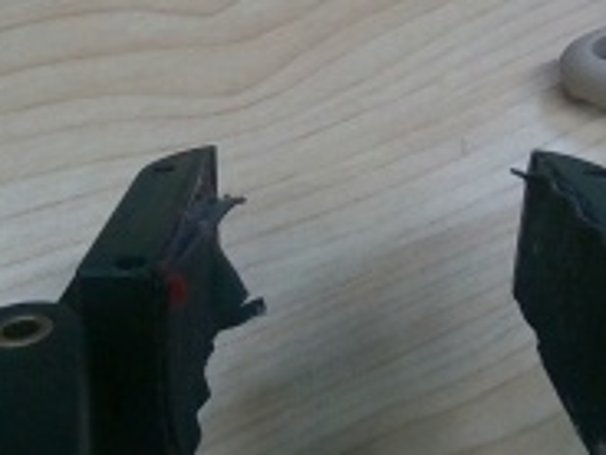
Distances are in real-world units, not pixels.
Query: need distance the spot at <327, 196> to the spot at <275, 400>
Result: 4.2 centimeters
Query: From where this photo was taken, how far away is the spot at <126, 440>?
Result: 7.7 centimeters
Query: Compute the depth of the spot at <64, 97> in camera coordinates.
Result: 15.5 centimeters
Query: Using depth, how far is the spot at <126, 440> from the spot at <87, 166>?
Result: 8.2 centimeters
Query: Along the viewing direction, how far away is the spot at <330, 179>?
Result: 14.6 centimeters
